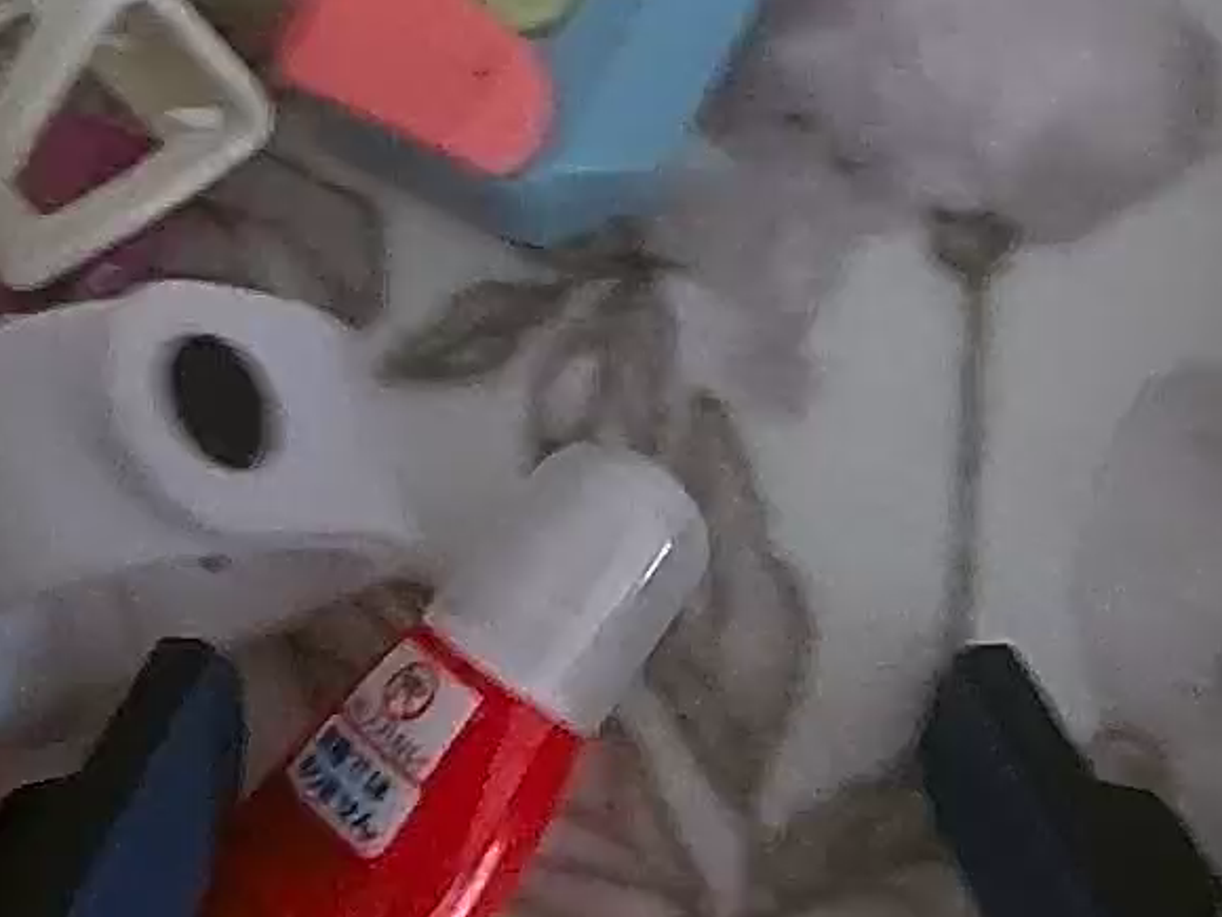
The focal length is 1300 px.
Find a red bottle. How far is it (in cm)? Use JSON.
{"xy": [369, 863], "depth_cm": 10.3}
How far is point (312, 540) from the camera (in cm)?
8.8
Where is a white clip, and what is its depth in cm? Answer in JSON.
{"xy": [30, 7], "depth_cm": 11.4}
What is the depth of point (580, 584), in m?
0.112
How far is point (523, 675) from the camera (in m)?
0.108
